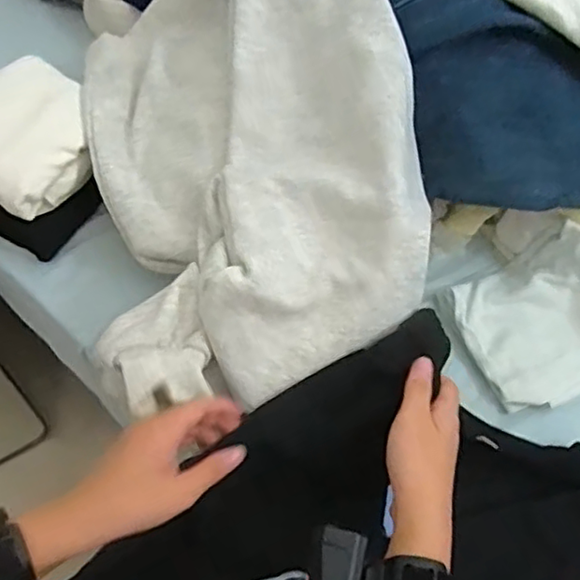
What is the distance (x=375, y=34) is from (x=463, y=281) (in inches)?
10.46

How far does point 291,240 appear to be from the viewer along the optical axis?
55.1 cm

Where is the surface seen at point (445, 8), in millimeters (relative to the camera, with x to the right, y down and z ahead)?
(141, -254, 584)

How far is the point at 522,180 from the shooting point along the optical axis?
1.948ft

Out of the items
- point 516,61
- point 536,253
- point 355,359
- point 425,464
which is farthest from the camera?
point 536,253

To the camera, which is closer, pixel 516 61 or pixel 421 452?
pixel 421 452

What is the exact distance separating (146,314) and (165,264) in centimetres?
9.5

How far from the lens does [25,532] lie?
394 mm

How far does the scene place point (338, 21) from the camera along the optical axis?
1.808 feet

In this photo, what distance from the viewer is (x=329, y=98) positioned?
0.554 m

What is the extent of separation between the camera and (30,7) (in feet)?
2.926

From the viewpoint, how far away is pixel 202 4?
67.8 cm

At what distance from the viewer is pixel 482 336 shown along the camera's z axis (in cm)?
61.0

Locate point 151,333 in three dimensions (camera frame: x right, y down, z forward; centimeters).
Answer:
(-11.2, 3.6, 50.4)

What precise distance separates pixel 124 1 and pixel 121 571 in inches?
25.56

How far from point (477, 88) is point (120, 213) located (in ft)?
1.163

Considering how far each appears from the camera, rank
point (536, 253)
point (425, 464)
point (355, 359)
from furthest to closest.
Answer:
point (536, 253)
point (355, 359)
point (425, 464)

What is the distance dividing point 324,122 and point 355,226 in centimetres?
10.5

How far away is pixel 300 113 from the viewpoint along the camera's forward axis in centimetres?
57.1

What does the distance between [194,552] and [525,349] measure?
359 mm

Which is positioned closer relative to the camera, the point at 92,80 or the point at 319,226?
the point at 319,226

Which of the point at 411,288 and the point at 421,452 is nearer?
the point at 421,452

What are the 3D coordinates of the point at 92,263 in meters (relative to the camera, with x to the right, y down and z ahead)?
(-0.211, -0.028, 0.673)
